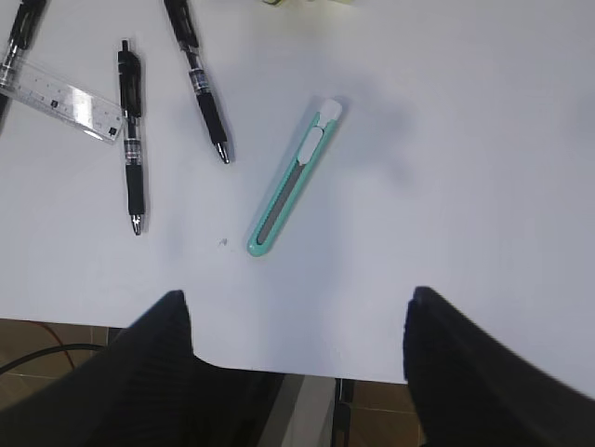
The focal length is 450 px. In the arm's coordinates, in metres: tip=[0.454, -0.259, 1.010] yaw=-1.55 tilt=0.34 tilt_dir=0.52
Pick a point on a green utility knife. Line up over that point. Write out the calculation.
Green utility knife: at (323, 126)
Where the gripper would land: (337, 201)
Error right in the picture ≈ -0.011 m
Error up in the picture ≈ 0.055 m
Picture right, in the arm's axes = (cos(yaw), sin(yaw)) = (cos(-1.55), sin(-1.55)) = (0.021, -1.000)
Picture up, in the arm's axes = (-sin(yaw), cos(yaw)) = (1.000, 0.021)
Move = error right × picture right + error up × picture up = -0.011 × (0.021, -1.000) + 0.055 × (1.000, 0.021) = (0.055, 0.012) m
Goal = tip + move = (0.454, -0.259) + (0.055, 0.012) = (0.509, -0.247) m
Length of the move = √(0.055² + 0.012²) = 0.056 m
Already lined up (within 0.02 m)? 0.056 ≥ 0.02, so no
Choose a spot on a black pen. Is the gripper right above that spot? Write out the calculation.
Black pen: at (25, 14)
Where the gripper would land: (337, 201)
Error right in the picture ≈ -0.245 m
Error up in the picture ≈ 0.142 m
Picture right, in the arm's axes = (cos(yaw), sin(yaw)) = (cos(-1.55), sin(-1.55)) = (0.021, -1.000)
Picture up, in the arm's axes = (-sin(yaw), cos(yaw)) = (1.000, 0.021)
Move = error right × picture right + error up × picture up = -0.245 × (0.021, -1.000) + 0.142 × (1.000, 0.021) = (0.137, 0.248) m
Goal = tip + move = (0.454, -0.259) + (0.137, 0.248) = (0.591, -0.011) m
Length of the move = √(0.137² + 0.248²) = 0.283 m
Lined up (within 0.02 m)? 0.283 ≥ 0.02, so no
